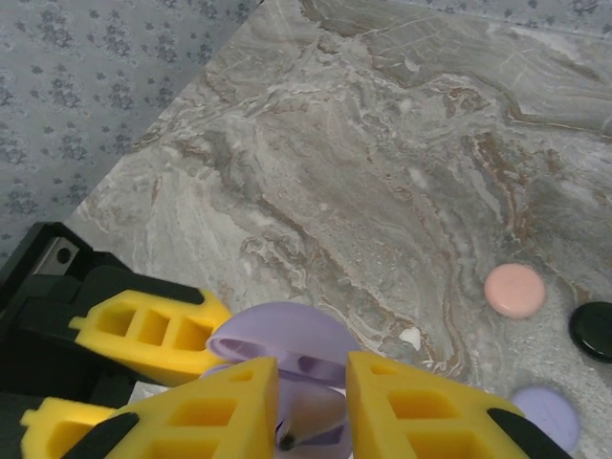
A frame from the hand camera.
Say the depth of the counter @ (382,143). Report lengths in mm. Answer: 464
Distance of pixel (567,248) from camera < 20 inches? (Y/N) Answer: Y
